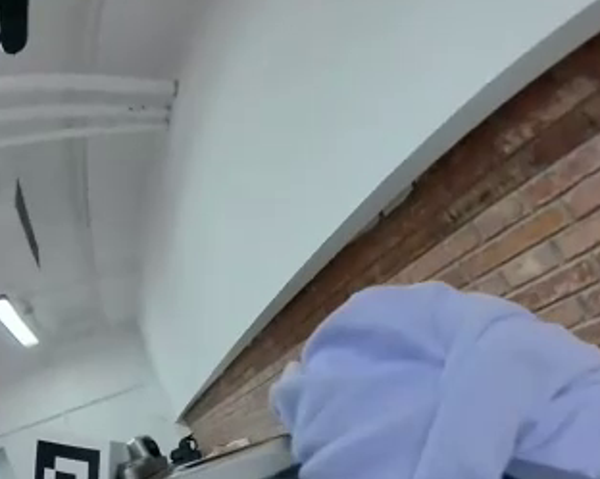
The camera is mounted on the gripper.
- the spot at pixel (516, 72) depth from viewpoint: 36.7 centimetres.
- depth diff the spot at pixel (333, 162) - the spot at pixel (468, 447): 61.4 centimetres.
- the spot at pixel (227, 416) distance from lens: 199.3 centimetres.
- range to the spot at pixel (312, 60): 71.4 centimetres.
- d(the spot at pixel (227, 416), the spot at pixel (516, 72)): 245.3 centimetres.
